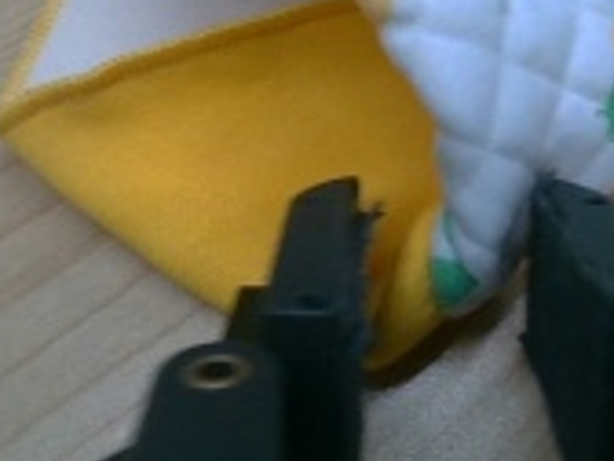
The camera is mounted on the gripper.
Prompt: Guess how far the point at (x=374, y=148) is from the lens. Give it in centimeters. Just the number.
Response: 10.3

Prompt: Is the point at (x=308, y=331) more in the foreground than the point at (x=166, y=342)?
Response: yes

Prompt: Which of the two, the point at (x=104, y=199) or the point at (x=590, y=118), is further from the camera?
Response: point at (x=104, y=199)

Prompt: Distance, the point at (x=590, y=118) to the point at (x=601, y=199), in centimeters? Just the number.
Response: 1.0

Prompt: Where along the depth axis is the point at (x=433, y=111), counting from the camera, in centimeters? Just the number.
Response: 8.4

